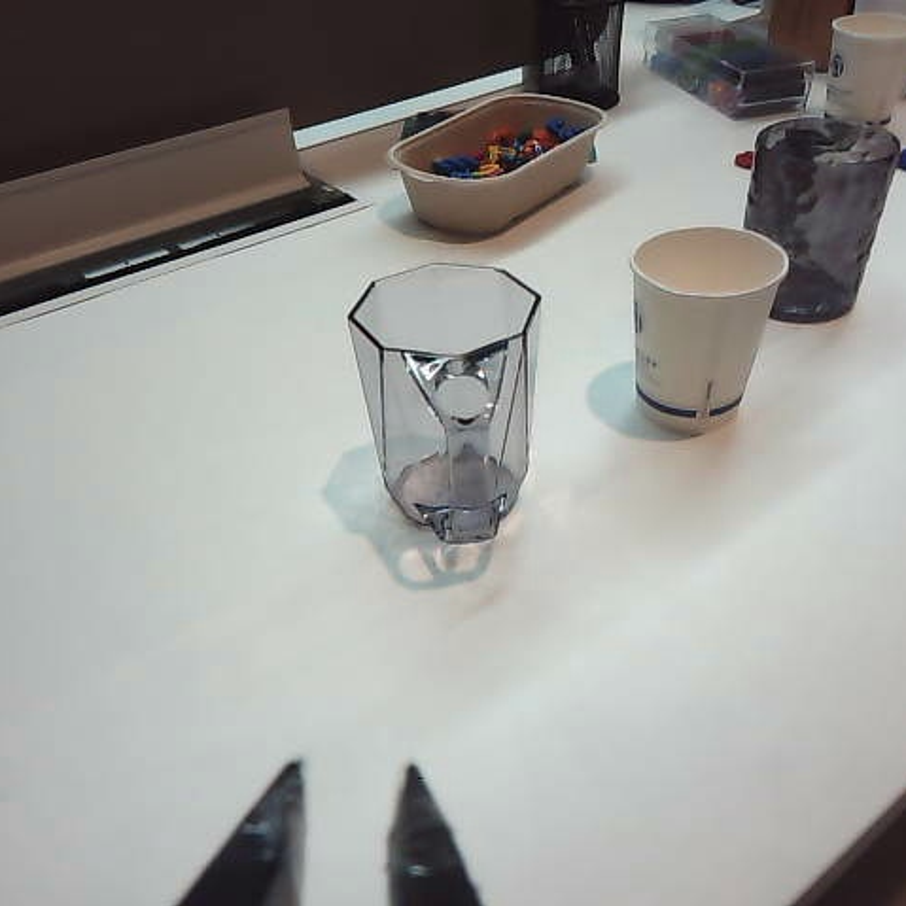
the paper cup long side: 10.2 cm
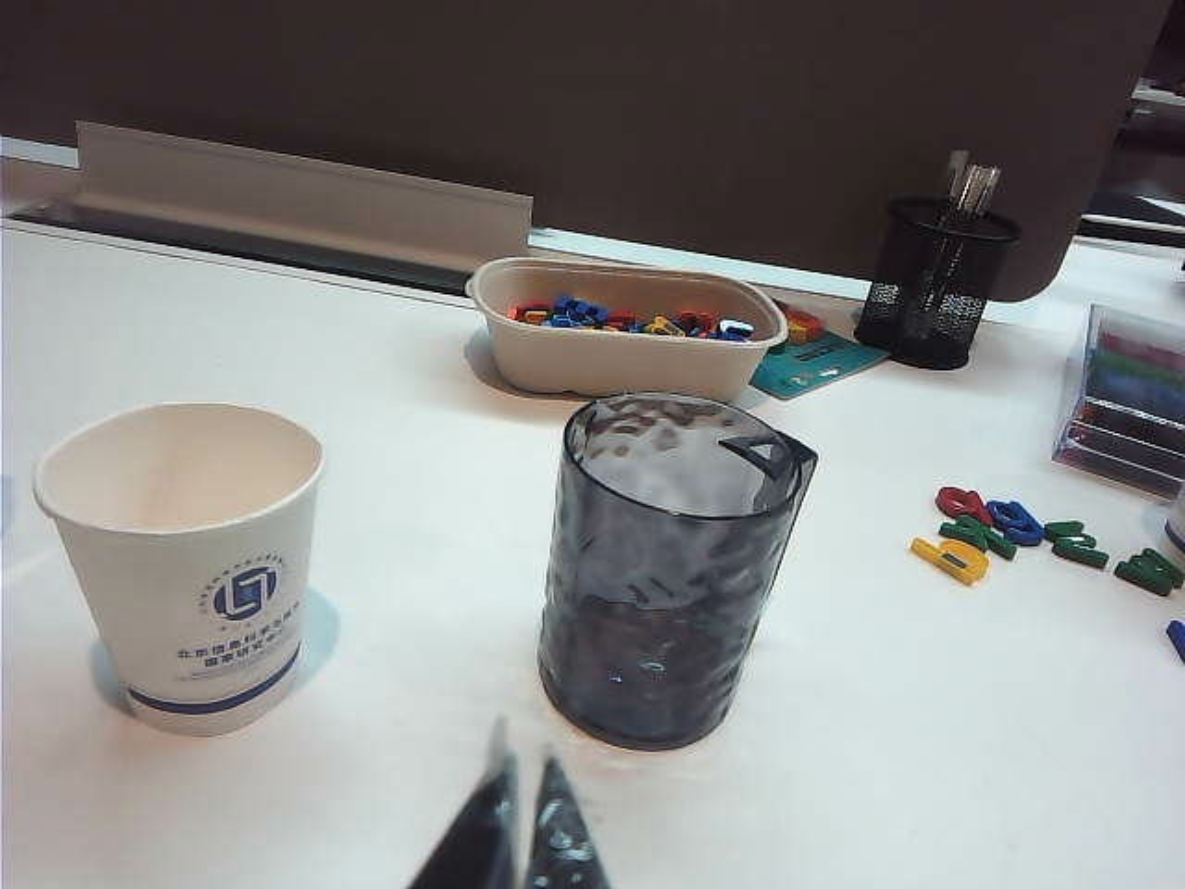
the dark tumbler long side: 12.0 cm
